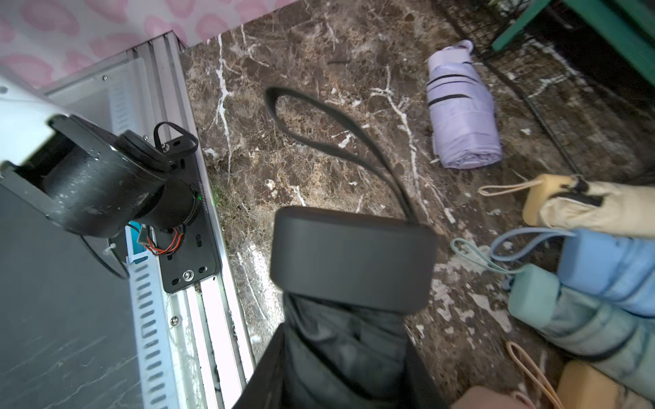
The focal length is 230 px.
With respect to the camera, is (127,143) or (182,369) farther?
(182,369)

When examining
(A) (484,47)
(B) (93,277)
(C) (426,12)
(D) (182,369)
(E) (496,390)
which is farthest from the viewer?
(C) (426,12)

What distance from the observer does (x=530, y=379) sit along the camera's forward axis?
0.23 m

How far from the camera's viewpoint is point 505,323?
0.801ft

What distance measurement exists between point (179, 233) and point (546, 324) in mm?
410

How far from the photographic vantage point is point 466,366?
23.7 cm

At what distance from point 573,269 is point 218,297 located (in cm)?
37.0

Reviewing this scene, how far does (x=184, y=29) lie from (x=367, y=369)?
1.832 feet

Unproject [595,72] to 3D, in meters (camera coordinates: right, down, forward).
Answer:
(0.368, -0.169, 0.311)

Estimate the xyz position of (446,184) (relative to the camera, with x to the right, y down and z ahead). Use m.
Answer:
(0.155, -0.025, 0.292)

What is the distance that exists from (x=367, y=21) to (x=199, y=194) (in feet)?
1.21

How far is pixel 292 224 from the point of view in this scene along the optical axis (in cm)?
6.6

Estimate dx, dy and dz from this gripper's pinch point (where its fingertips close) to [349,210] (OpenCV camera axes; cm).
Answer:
(2.7, -4.5, 20.1)

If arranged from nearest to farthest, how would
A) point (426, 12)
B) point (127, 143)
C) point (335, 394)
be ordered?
point (335, 394) < point (127, 143) < point (426, 12)

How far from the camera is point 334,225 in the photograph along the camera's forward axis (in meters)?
0.06

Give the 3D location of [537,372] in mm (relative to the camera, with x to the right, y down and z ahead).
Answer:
(211, 154, 227)

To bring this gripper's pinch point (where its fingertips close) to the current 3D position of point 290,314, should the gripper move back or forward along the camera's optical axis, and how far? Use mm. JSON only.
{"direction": "back", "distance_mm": 22}

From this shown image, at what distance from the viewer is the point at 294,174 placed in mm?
317

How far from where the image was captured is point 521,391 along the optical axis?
227 mm

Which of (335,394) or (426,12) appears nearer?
(335,394)

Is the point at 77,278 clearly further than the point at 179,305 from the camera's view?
Yes

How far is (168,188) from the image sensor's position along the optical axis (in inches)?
10.15

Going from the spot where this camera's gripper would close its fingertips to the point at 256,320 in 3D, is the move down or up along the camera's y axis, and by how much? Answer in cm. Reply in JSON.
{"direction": "down", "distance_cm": 7.6}

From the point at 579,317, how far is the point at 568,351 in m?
0.04

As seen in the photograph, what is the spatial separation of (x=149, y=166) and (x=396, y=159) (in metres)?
0.28

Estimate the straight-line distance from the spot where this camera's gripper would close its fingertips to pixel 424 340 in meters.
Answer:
0.20

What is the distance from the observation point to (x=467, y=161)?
0.27 meters
